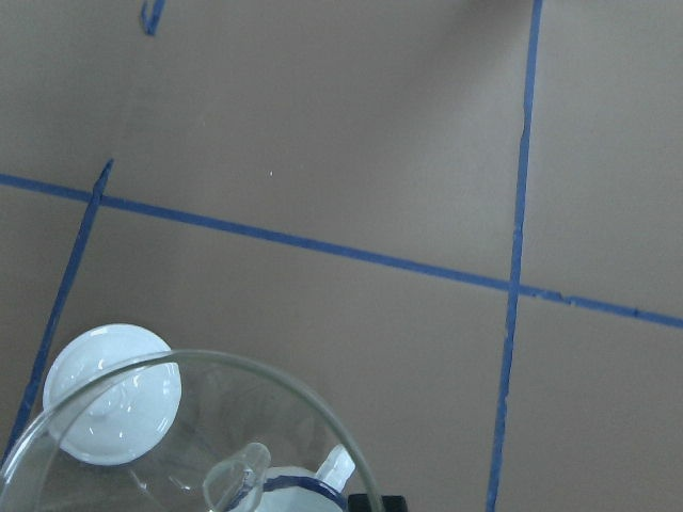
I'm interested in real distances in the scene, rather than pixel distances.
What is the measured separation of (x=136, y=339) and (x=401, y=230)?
0.834 feet

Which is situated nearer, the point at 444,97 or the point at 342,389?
the point at 342,389

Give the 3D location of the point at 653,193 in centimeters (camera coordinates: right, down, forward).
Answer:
(32.7, -6.9, 51.9)

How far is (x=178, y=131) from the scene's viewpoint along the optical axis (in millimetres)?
469

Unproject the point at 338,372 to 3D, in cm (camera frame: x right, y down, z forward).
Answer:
(-0.3, 10.0, 43.5)

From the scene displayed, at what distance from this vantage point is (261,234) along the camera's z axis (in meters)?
0.455

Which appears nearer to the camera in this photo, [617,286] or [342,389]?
[342,389]

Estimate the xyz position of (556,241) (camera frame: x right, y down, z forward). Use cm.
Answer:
(21.2, -1.7, 49.1)

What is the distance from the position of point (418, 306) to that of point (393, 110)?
0.201 m

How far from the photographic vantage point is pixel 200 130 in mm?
472

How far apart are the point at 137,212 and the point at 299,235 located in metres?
0.147

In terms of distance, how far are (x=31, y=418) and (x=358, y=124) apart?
0.386 metres

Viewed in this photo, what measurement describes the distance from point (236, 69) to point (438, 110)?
0.207 metres

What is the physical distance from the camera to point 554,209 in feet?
1.638

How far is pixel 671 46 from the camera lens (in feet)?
1.874

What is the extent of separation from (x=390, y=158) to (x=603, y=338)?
268 mm

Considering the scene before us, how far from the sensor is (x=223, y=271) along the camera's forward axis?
44.3 centimetres

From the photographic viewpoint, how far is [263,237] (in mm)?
455

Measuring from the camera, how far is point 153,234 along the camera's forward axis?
0.444 metres

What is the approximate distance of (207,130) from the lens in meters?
0.473
